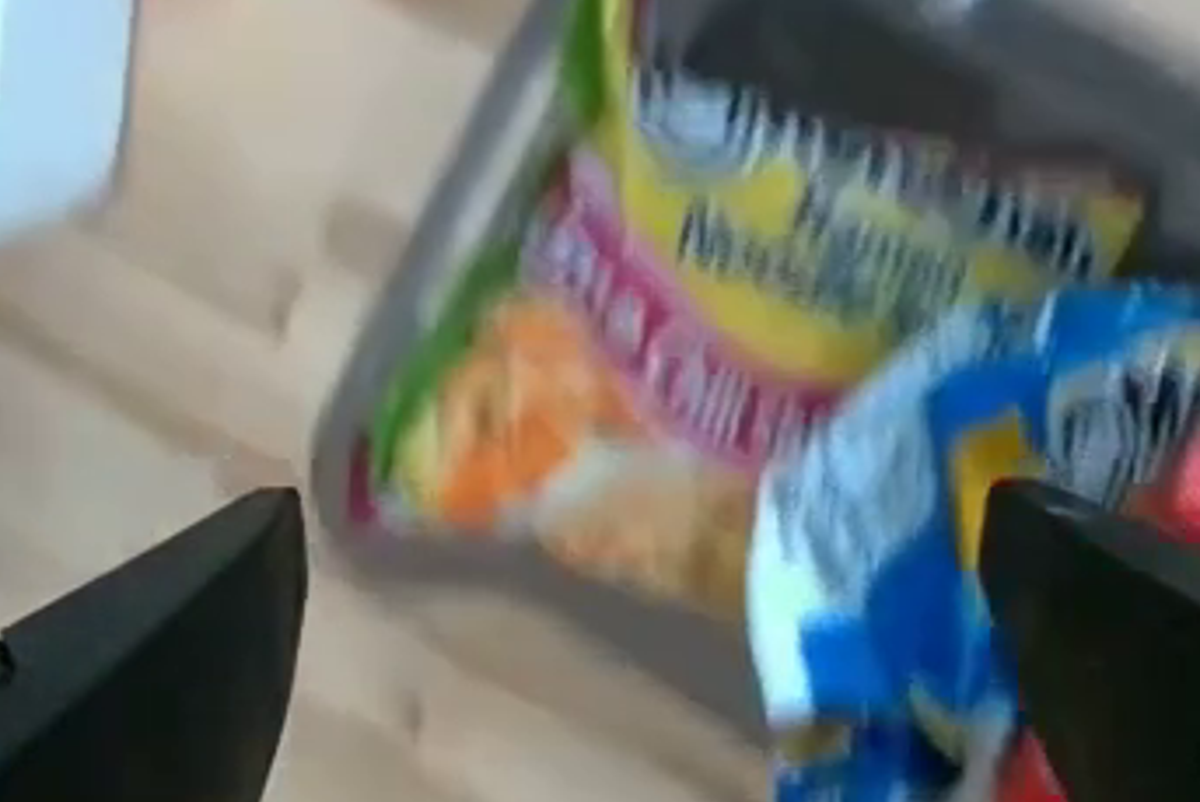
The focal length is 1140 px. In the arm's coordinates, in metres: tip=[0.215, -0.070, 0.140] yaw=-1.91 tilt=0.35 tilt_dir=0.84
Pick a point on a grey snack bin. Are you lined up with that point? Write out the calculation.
Grey snack bin: pixel (505, 295)
Going straight down, the gripper lands at: (789, 364)
Error right in the image ≈ -0.043 m
Error up in the image ≈ 0.011 m
Image right, in the arm's axes = (cos(yaw), sin(yaw)) = (cos(-1.91), sin(-1.91)) = (-0.333, -0.943)
Image up, in the arm's axes = (-sin(yaw), cos(yaw)) = (0.943, -0.333)
Move = error right × image right + error up × image up = -0.043 × (-0.333, -0.943) + 0.011 × (0.943, -0.333) = (0.025, 0.037) m
New position = tip + move = (0.215, -0.070) + (0.025, 0.037) = (0.240, -0.033) m
Distance to move = √(0.025² + 0.037²) = 0.045 m
Lined up (within 0.02 m)? 0.045 ≥ 0.02, so no
